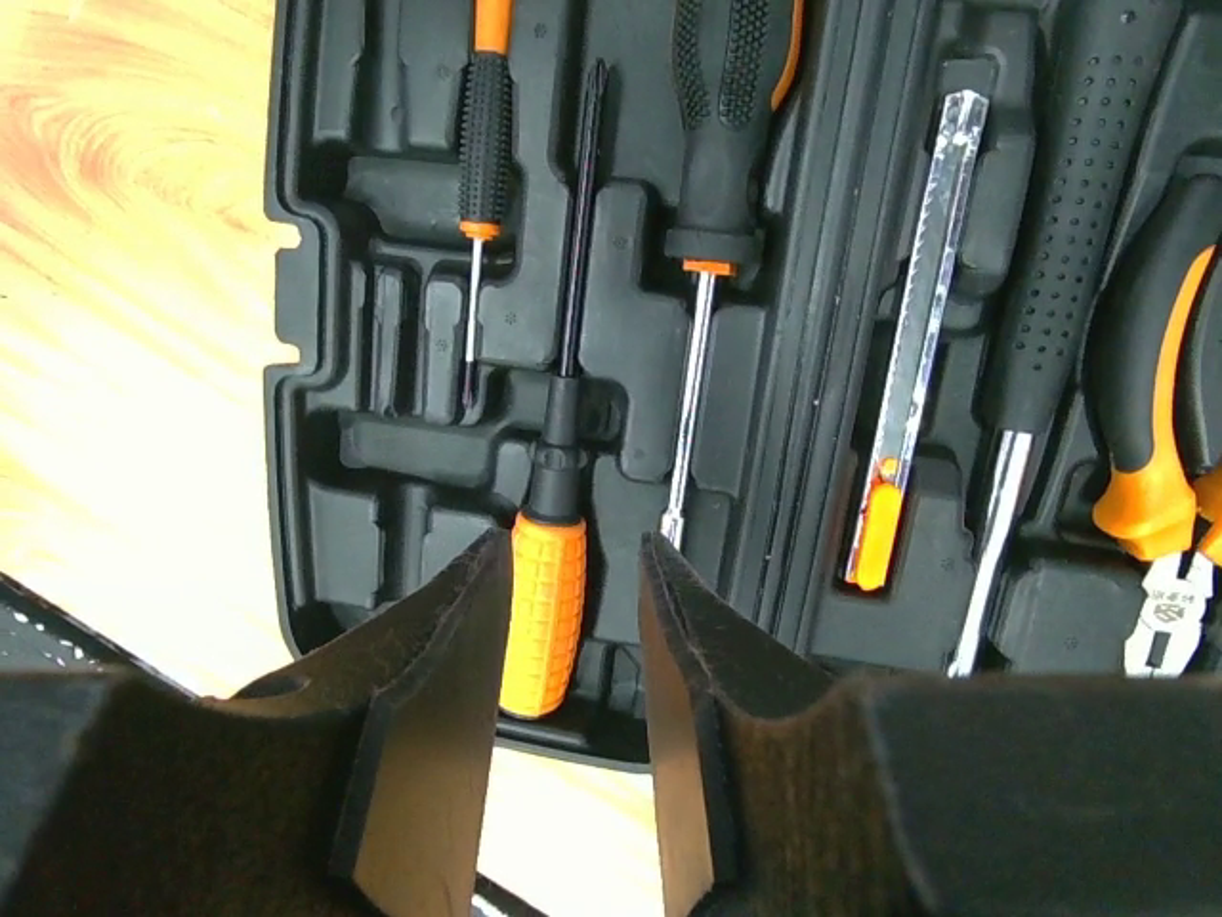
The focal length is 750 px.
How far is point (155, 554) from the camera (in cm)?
27.3
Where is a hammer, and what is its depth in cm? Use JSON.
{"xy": [1060, 251], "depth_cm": 18.0}
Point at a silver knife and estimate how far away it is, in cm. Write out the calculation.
Position in the image: (919, 344)
Edge pixels: (862, 588), (968, 91)
Apparent size = √((968 - 862)² + (588 - 91)²) = 508 px
Actual size ≈ 12.6 cm
Depth = focal length · actual size / apparent size = 750 · 12.6 / 508 = 18.6 cm
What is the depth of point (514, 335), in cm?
20.5
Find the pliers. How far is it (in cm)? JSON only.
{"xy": [1161, 451], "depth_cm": 18.1}
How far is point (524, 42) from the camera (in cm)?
18.8
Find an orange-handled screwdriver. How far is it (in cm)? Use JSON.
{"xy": [545, 610], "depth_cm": 21.4}
